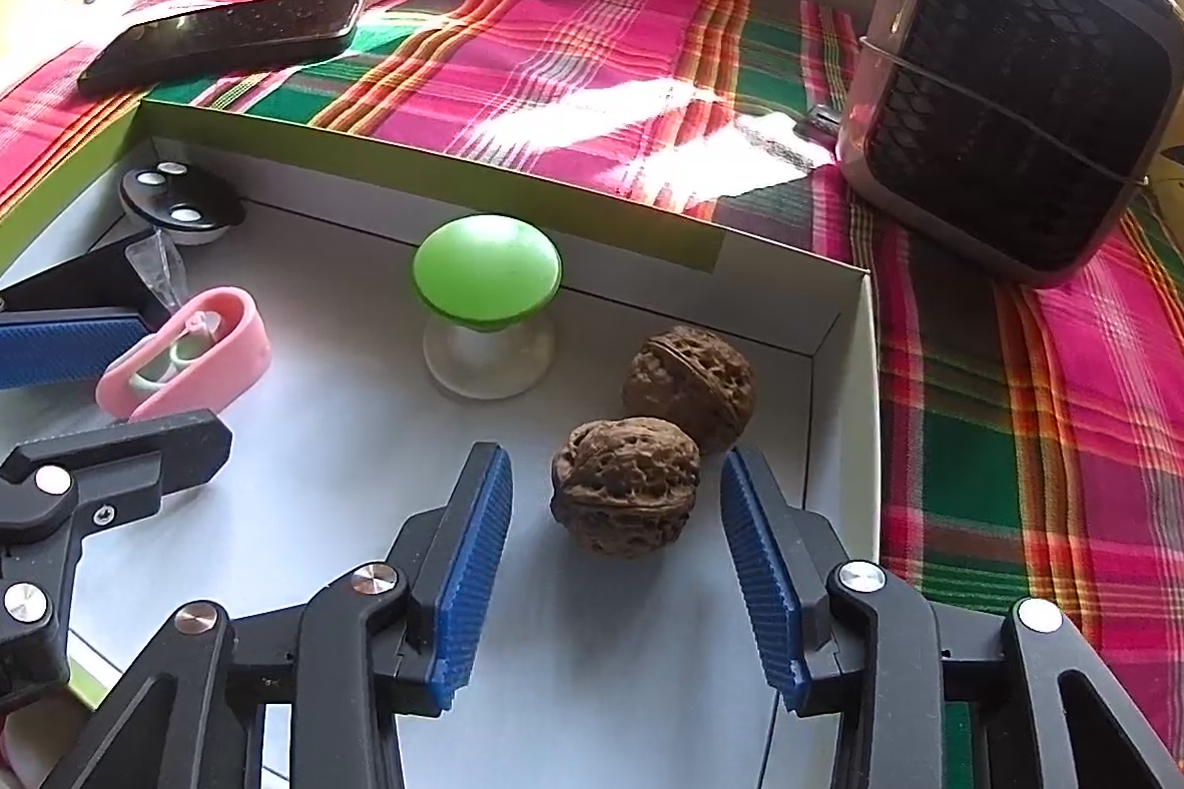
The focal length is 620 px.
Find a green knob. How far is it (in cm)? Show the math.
Location: (484, 272)
Edges: (413, 272), (561, 272)
Span in pixels = 561 - 413 = 148 px
Actual span ≈ 3.3 cm
Distance = focal length × actual span / span in pixels = 620 × 3.3 / 148 = 13.8 cm
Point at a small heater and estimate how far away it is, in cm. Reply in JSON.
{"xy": [1024, 65], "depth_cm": 15.7}
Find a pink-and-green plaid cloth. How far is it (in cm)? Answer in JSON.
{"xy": [1074, 445], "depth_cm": 16.2}
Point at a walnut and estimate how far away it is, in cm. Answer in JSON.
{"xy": [623, 476], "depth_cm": 11.0}
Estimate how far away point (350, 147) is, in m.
0.156
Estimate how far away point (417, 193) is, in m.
0.161
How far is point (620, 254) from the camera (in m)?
0.159
